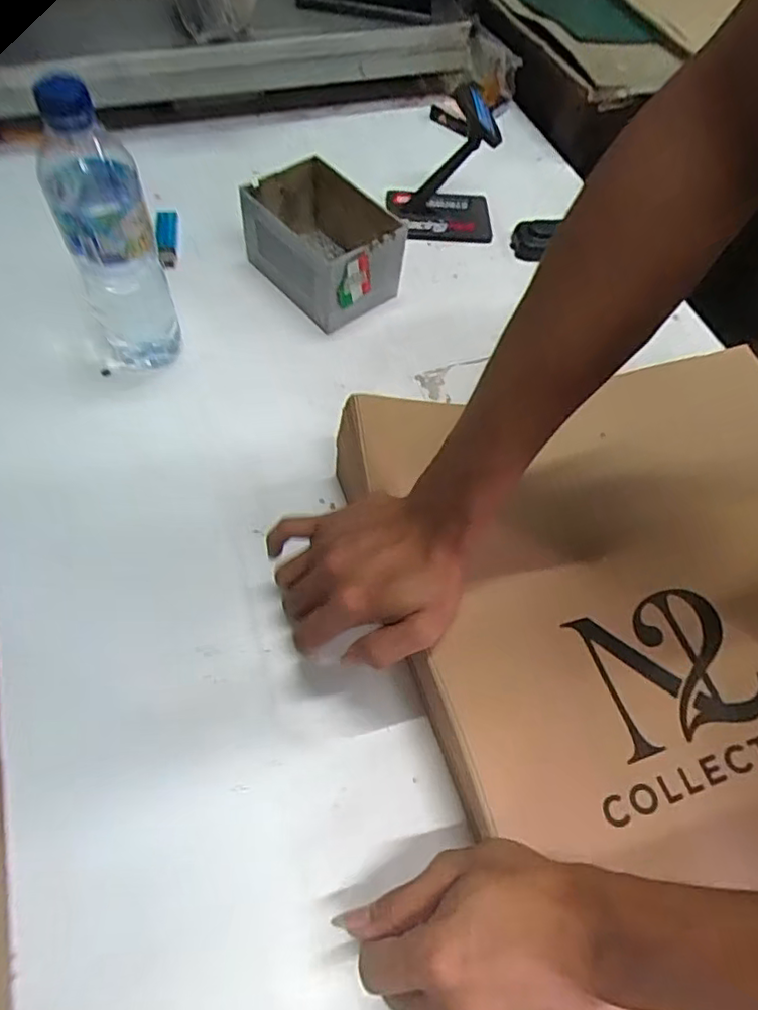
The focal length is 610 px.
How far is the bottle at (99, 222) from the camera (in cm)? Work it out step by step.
Edges: (54, 74), (153, 369)
Physical size ≈ 24.7 cm
Size in pixels = sqrt((153 - 54)^2 + (369 - 74)^2) = 311 px
Depth = focal length * physical size / size in pixels = 610 * 24.7 / 311 = 48.4 cm
